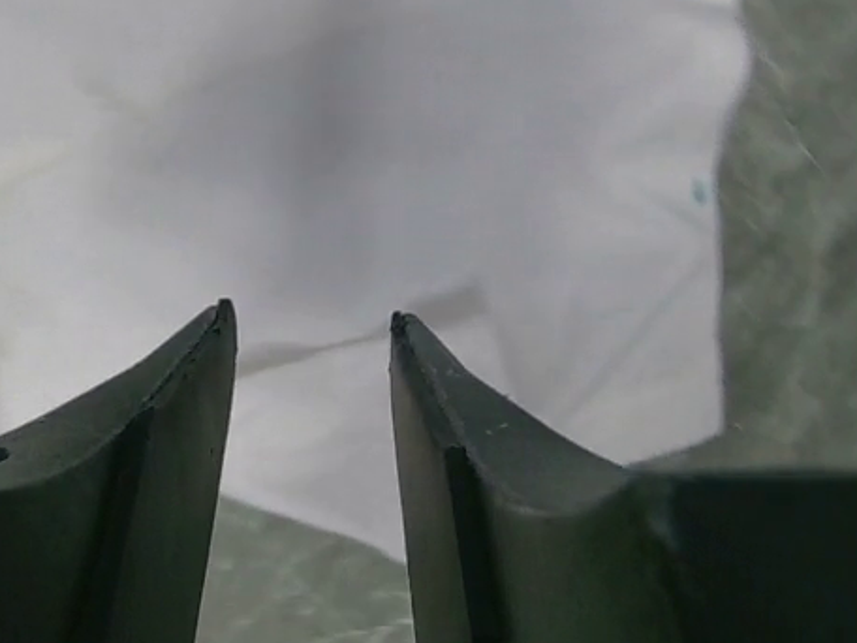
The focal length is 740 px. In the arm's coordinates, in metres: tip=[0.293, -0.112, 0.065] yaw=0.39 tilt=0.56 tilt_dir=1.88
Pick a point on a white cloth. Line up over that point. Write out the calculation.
White cloth: pixel (108, 57)
Spot straight below the gripper: (312, 239)
Offset right in the picture ≈ -0.051 m
Offset up in the picture ≈ 0.049 m
Picture right, in the arm's axes = (cos(yaw), sin(yaw)) = (cos(0.39), sin(0.39)) = (0.925, 0.380)
Picture up, in the arm's axes = (-sin(yaw), cos(yaw)) = (-0.380, 0.925)
Move = offset right × picture right + offset up × picture up = -0.051 × (0.925, 0.380) + 0.049 × (-0.380, 0.925) = (-0.066, 0.026) m
Goal = tip + move = (0.293, -0.112) + (-0.066, 0.026) = (0.227, -0.086) m
Distance to move = √((-0.066)² + 0.026²) = 0.071 m
Lined up before the move (within 0.02 m)? 0.071 ≥ 0.02, so no
